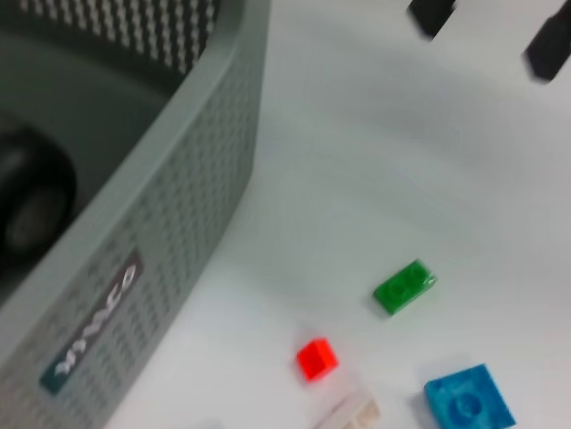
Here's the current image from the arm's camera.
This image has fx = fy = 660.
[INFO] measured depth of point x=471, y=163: 40.7 centimeters.
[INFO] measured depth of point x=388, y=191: 39.2 centimeters.
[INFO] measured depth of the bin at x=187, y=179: 25.9 centimeters.
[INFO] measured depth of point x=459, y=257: 37.2 centimeters.
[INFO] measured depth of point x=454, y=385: 32.9 centimeters.
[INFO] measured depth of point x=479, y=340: 34.7 centimeters.
